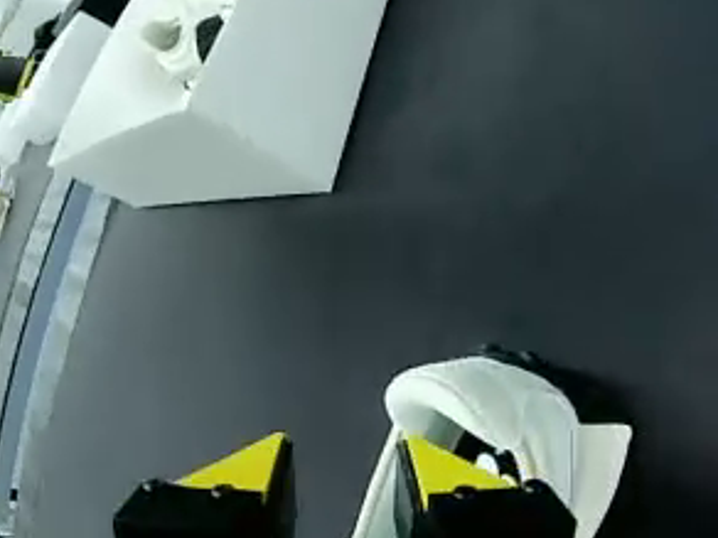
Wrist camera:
The white shoebox near (x=264, y=40) — depth, in m? Leave out the unit. -> 0.334
Ranking pixel (x=702, y=369) and pixel (x=370, y=214) by distance from the camera, which comes out farther? -> pixel (x=370, y=214)
How far away does pixel (x=382, y=335) sit from the point where this was shot, in m? Leave out the unit. -> 0.329
In terms of depth, which comes first from the camera: pixel (x=55, y=60) or pixel (x=672, y=97)? -> pixel (x=672, y=97)
